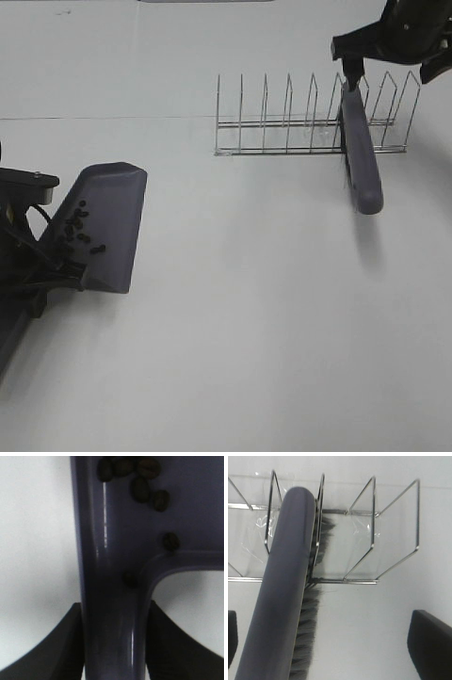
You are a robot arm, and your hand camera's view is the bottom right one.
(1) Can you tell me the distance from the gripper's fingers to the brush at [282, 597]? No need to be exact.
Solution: around 50 millimetres
